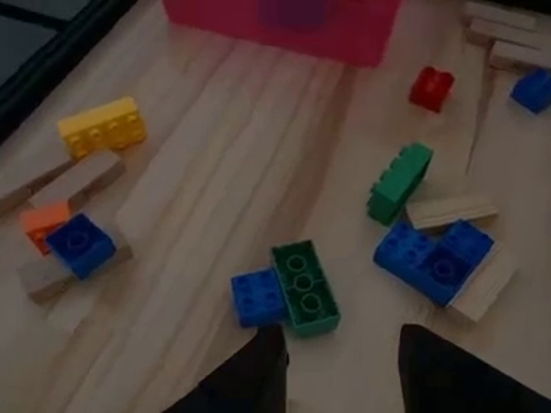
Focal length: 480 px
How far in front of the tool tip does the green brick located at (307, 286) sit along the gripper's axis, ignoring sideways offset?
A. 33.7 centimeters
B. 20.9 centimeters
B.

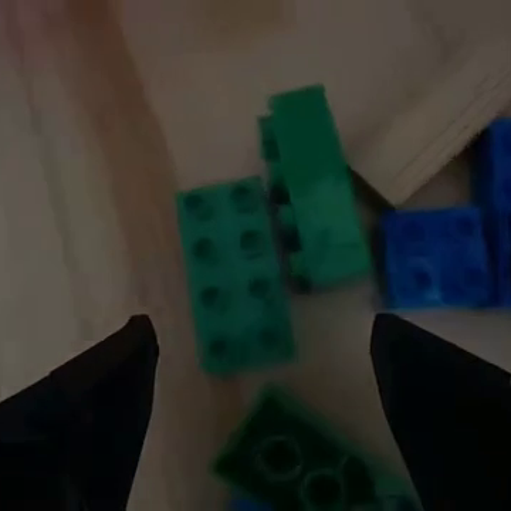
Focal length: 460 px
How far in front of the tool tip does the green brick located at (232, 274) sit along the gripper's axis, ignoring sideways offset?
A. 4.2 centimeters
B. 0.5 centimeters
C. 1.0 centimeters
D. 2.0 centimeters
A.

